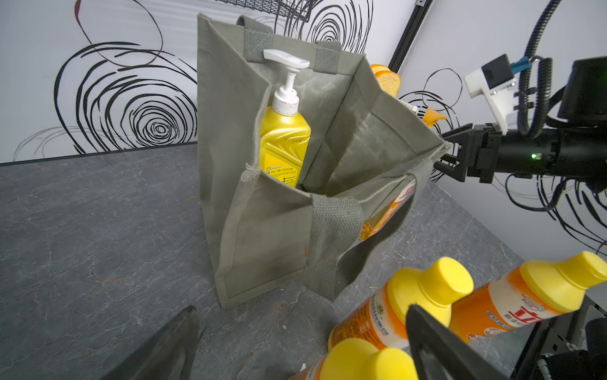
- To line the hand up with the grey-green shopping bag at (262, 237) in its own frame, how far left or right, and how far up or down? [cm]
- 4 cm left, 5 cm down
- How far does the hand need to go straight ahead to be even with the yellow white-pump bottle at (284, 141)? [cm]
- 24 cm
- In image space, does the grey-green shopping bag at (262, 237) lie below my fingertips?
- no
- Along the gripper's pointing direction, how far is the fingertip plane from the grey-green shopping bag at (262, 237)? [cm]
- 11 cm
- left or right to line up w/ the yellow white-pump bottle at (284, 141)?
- left
